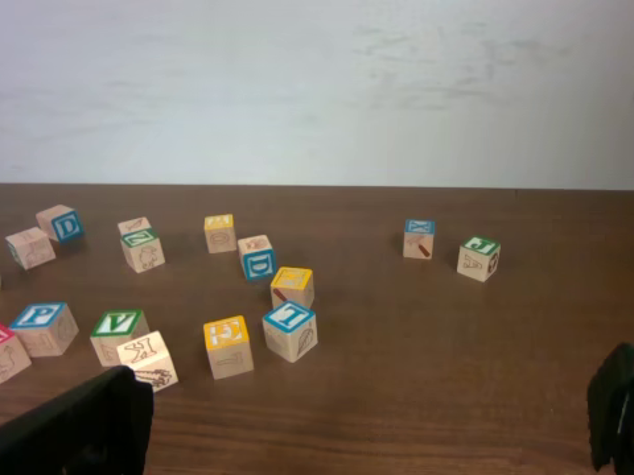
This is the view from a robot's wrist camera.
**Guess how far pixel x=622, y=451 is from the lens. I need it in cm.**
Estimated at 7.8 centimetres.

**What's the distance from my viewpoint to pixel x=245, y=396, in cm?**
Estimated at 31.0 centimetres.

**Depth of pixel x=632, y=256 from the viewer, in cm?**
It's 43.7 centimetres away.

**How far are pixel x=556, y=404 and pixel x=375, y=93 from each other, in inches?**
~16.9 inches

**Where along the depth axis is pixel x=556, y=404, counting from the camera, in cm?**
Its depth is about 28.5 centimetres.

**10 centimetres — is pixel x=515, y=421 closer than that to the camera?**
No.

